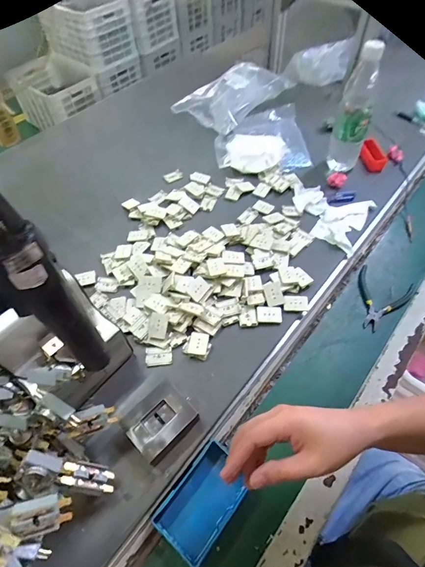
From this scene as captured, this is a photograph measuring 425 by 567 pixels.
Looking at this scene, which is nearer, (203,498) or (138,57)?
(203,498)

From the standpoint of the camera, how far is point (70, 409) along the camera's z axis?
36.7cm

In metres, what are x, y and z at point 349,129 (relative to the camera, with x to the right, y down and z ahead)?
(0.252, -0.284, 0.618)

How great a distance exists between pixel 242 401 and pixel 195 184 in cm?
42.5

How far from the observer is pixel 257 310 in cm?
52.3

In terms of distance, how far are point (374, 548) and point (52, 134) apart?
103.2cm

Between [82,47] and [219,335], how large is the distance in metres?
1.958

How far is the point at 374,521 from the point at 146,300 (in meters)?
0.402

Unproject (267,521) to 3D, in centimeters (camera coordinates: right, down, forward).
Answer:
(6.6, 28.6, 40.3)

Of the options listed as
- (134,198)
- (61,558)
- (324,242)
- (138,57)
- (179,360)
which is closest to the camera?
(61,558)

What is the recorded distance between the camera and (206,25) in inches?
80.48

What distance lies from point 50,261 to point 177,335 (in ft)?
0.913

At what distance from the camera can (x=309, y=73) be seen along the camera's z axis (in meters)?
0.860

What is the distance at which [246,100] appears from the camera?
75.7cm

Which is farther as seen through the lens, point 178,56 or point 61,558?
point 178,56

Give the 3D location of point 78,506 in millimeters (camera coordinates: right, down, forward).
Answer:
(-152, 253, 380)

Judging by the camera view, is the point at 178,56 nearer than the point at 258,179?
No

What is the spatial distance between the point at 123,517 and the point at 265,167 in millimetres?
626

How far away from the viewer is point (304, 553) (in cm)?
38.3

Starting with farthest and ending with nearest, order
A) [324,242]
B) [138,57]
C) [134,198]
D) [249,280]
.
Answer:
[138,57], [134,198], [324,242], [249,280]

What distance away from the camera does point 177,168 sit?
717 millimetres

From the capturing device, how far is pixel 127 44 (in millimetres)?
1861

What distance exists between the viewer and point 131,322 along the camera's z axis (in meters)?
0.511
